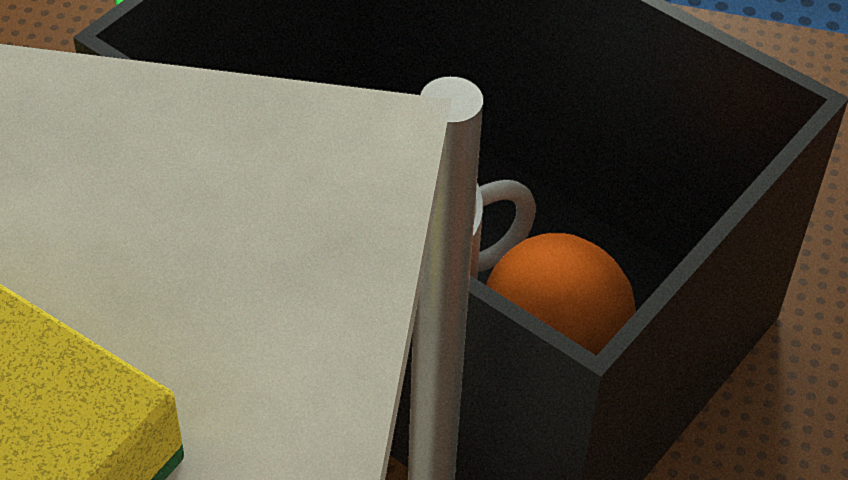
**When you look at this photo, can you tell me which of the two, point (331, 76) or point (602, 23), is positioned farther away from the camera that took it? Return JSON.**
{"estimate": "point (331, 76)"}

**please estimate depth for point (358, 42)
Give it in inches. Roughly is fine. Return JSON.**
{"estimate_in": 38}

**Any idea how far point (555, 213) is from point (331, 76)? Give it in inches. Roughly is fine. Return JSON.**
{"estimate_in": 6}

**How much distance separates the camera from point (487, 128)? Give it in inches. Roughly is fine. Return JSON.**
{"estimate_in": 37}

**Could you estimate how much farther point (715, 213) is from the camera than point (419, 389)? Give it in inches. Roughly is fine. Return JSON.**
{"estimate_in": 7}

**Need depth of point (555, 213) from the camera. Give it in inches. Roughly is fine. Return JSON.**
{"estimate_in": 37}

